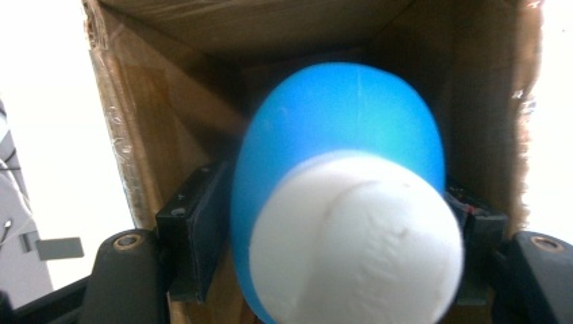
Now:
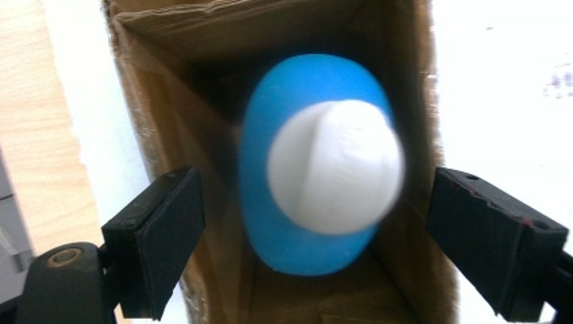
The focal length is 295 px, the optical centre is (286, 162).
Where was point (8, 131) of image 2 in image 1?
[18, 110]
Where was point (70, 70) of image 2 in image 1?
[80, 51]
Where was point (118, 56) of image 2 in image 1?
[93, 46]
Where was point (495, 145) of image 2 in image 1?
[547, 166]
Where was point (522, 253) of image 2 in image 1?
on the gripper
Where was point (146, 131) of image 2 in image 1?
[126, 147]
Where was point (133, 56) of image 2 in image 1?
[115, 46]
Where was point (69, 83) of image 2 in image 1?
[79, 64]
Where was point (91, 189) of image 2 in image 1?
[97, 177]
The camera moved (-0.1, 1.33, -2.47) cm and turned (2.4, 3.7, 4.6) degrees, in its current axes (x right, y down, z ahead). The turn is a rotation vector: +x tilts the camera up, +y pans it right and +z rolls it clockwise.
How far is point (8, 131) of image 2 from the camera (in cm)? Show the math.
Match in image 1: (18, 110)
Lens distortion: small
Corrected for the turn = (18, 110) rotated by (-2.4, -3.7, -4.6) degrees = (-21, 143)
Parallax in x = -21 − 8 = -29 px
Pixels from centre = -21 − 286 = -307 px
Depth = (focal length × move right − pixels from centre × move ahead) / parallax = (295 × (-0.1) − (-307) × (-2.47)) / (-29) = (-29.5 − 758.29) / (-29) = -787.79 / (-29) = 27.2 cm
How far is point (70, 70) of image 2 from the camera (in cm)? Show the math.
Match in image 1: (80, 51)
Lens distortion: small
Corrected for the turn = (80, 51) rotated by (-2.4, -3.7, -4.6) degrees = (45, 78)
Parallax in x = 45 − 70 = -25 px
Pixels from centre = 45 − 286 = -241 px
Depth = (focal length × move right − pixels from centre × move ahead) / parallax = (295 × (-0.1) − (-241) × (-2.47)) / (-25) = (-29.5 − 595.27) / (-25) = -624.77 / (-25) = 25.0 cm
